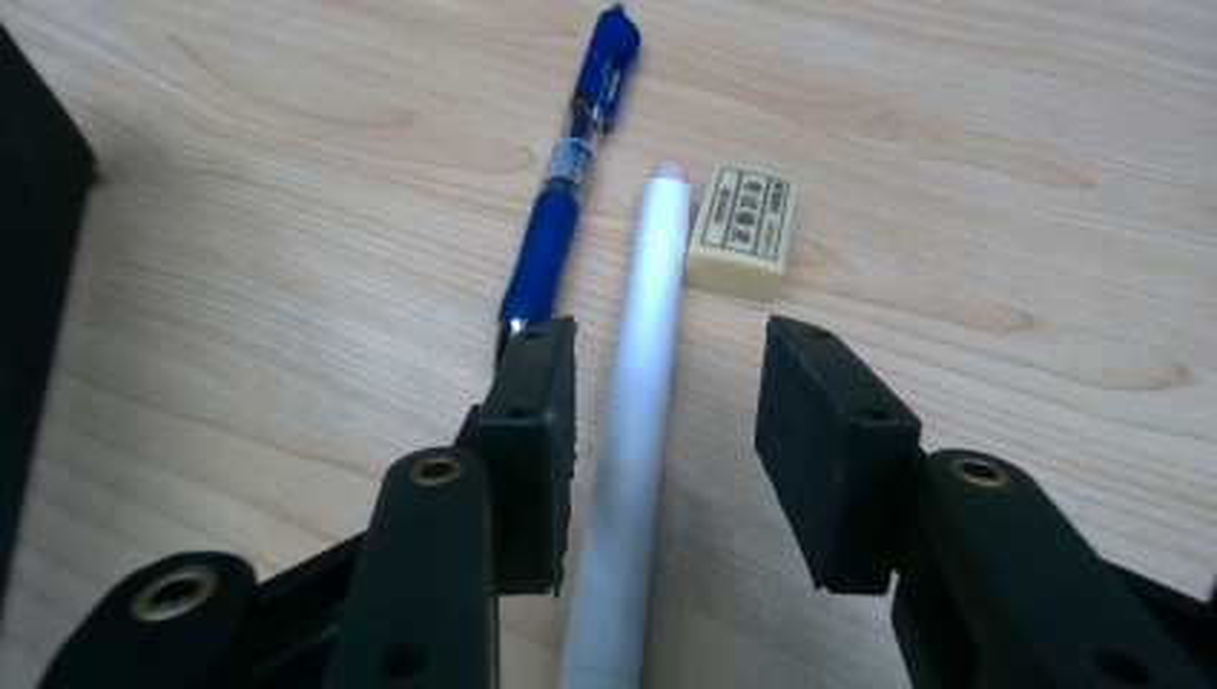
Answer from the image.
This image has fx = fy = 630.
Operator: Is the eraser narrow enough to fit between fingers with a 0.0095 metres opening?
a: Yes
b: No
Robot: b
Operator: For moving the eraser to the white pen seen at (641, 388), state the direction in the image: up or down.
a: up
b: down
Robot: b
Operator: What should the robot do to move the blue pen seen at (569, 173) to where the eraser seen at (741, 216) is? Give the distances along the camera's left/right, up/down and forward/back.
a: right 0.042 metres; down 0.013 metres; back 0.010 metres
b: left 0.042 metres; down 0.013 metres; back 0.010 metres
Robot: a
